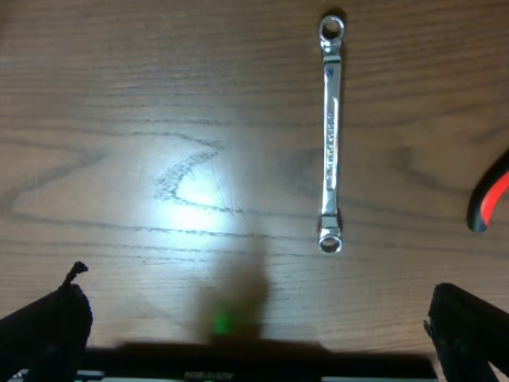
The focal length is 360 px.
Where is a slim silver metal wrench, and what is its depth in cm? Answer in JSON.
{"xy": [331, 130], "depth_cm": 23.8}
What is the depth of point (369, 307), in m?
0.30
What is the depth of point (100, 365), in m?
0.34
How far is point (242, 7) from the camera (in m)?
0.22
